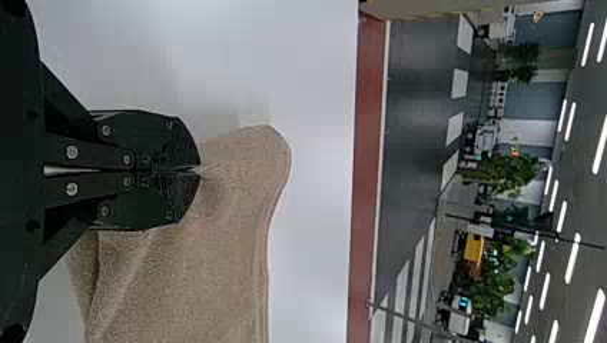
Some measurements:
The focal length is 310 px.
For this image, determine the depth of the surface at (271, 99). 1.1 feet
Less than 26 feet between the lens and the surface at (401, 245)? Yes
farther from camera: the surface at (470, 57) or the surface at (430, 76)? The surface at (470, 57)
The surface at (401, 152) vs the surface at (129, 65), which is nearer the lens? The surface at (129, 65)
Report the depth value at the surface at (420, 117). 13.7 feet
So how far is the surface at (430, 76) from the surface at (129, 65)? 15.5 feet
